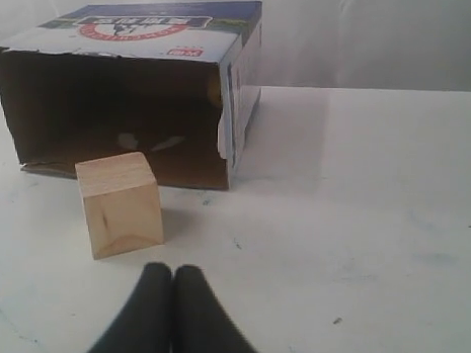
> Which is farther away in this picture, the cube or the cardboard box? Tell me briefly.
It would be the cardboard box.
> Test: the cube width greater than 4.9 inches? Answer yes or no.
No
